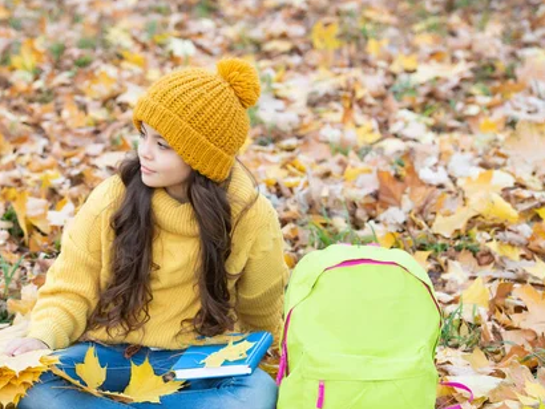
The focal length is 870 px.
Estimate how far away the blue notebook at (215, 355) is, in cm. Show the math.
Endpoints: (173, 364), (268, 350)
True size ≈ 30.0 cm
Apparent size = √((268 - 173)² + (364 - 350)²) = 96 px
Distance = focal length · true size / apparent size = 870 · 30.0 / 96 = 271.9 cm
